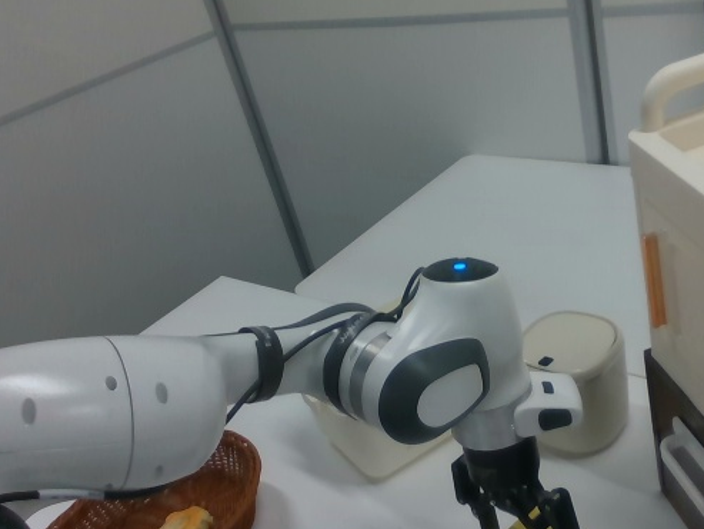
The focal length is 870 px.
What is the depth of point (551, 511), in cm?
84.5
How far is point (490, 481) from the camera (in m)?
0.852
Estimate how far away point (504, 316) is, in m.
0.775
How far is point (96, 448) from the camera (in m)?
0.556
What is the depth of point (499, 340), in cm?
77.6
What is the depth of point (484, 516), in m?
0.952
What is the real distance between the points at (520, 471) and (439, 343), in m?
0.185
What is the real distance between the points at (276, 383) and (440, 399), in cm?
15.3
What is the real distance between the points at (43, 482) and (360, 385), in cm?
27.0
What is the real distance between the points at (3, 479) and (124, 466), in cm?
7.3
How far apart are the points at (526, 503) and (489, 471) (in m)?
0.060
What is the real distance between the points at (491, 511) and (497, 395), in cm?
21.5
